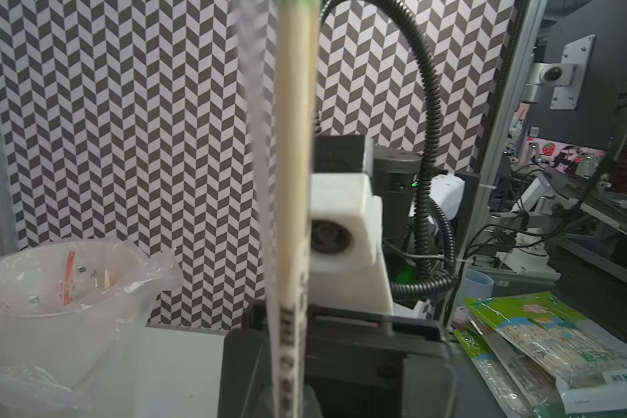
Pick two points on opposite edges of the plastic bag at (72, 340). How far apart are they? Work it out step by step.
Physical size: about 22.5 cm
Edges: (67, 240), (76, 408)
Apparent size = sqrt((76 - 67)^2 + (408 - 240)^2) = 168 px
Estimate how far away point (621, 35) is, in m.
0.492
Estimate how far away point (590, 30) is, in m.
0.572
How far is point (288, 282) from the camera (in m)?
0.058
